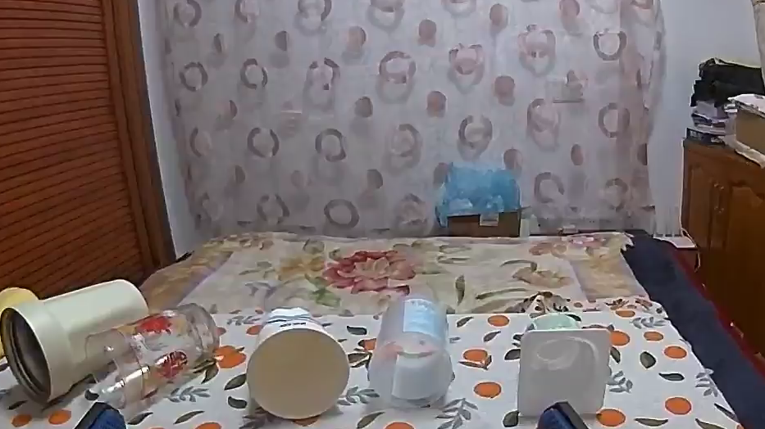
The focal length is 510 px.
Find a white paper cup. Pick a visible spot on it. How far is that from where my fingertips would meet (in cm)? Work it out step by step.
Where the fingertips would meet: pixel (335, 407), depth ≈ 12.9 cm
White paper cup: pixel (299, 368), depth ≈ 34.4 cm
Ahead = object depth - fingertip depth = 34.4 - 12.9 = 21.5 cm
Right of the fingertips ≈ -2.3 cm
Down from the fingertips ≈ 3.3 cm
Straight-line distance = √(ahead² + right² + down²) = √(21.5² + (-2.3)² + 3.3²) = 21.9 cm
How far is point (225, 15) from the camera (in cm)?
214.0
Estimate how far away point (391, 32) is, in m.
2.03
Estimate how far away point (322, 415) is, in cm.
35.5
